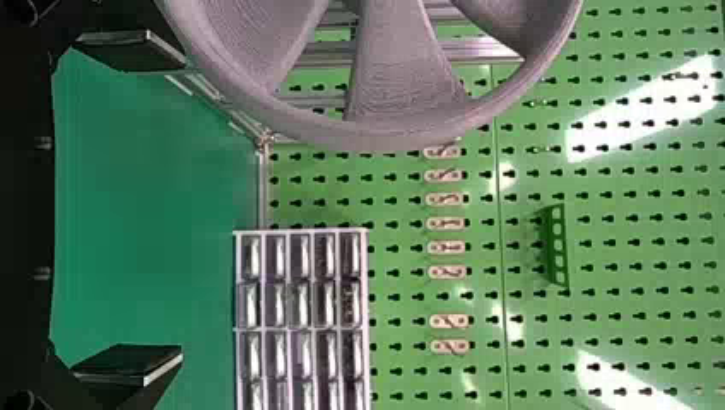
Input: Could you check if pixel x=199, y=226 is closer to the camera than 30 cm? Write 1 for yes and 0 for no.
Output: 0
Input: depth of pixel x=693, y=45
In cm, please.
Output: 78.2 cm
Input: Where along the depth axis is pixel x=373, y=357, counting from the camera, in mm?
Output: 750 mm
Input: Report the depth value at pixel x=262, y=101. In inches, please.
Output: 8.5 in
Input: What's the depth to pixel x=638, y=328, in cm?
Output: 74.3 cm
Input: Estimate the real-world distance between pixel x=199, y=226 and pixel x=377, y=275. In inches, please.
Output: 14.8 in
